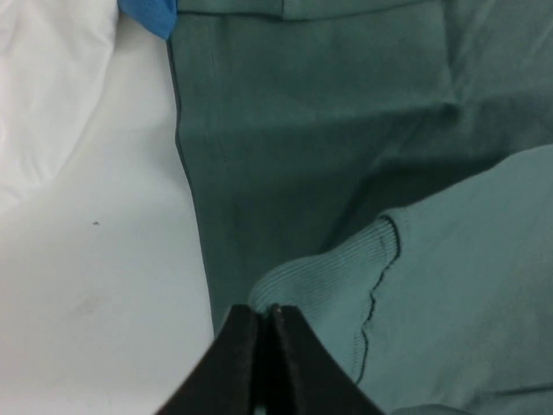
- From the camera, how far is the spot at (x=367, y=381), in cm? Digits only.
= 26.2
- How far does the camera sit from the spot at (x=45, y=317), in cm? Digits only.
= 30.5
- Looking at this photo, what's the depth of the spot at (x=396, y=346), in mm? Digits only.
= 256
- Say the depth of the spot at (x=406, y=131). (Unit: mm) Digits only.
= 262
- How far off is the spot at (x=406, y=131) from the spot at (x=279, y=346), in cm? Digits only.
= 18.9
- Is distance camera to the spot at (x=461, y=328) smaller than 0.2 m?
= no
